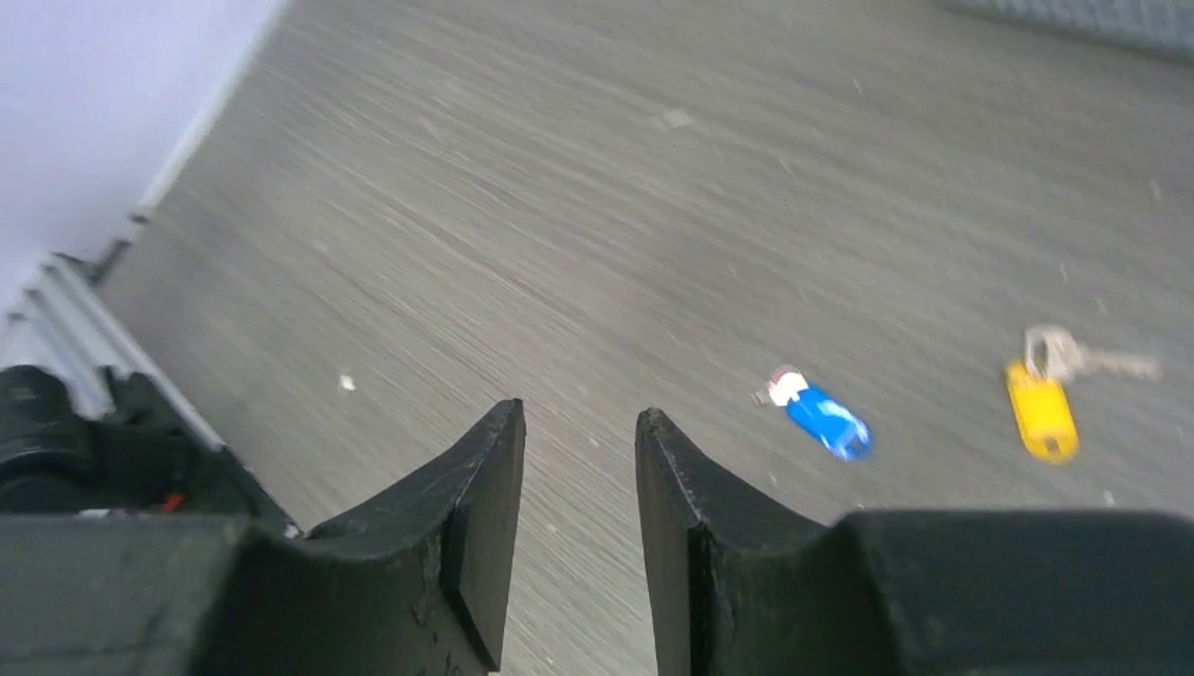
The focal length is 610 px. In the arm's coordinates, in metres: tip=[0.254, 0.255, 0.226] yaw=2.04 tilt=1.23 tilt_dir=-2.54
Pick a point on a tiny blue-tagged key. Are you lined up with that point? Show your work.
Tiny blue-tagged key: pixel (824, 418)
Going straight down, the gripper lands at: (715, 494)
Gap right in the image ≈ 0.061 m
Gap up in the image ≈ 0.036 m
Image right, in the arm's axes = (cos(yaw), sin(yaw)) = (cos(2.04), sin(2.04)) = (-0.452, 0.892)
Image up, in the arm's axes = (-sin(yaw), cos(yaw)) = (-0.892, -0.452)
Move = gap right * image right + gap up * image up = 0.061 * (-0.452, 0.892) + 0.036 * (-0.892, -0.452) = (-0.060, 0.038) m
Target = tip + move = (0.254, 0.255) + (-0.060, 0.038) = (0.194, 0.293) m
Distance to move = sqrt((-0.060)^2 + 0.038^2) = 0.071 m
Lined up (within 0.02 m)? 0.071 >= 0.02, so no
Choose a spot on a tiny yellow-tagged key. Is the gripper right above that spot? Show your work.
Tiny yellow-tagged key: pixel (1042, 410)
Going straight down, the gripper lands at: (715, 494)
Gap right in the image ≈ 0.159 m
Gap up in the image ≈ 0.033 m
Image right, in the arm's axes = (cos(yaw), sin(yaw)) = (cos(2.04), sin(2.04)) = (-0.452, 0.892)
Image up, in the arm's axes = (-sin(yaw), cos(yaw)) = (-0.892, -0.452)
Move = gap right * image right + gap up * image up = 0.159 * (-0.452, 0.892) + 0.033 * (-0.892, -0.452) = (-0.101, 0.127) m
Target = tip + move = (0.254, 0.255) + (-0.101, 0.127) = (0.153, 0.382) m
Distance to move = sqrt((-0.101)^2 + 0.127^2) = 0.162 m
Lined up (within 0.02 m)? 0.162 >= 0.02, so no
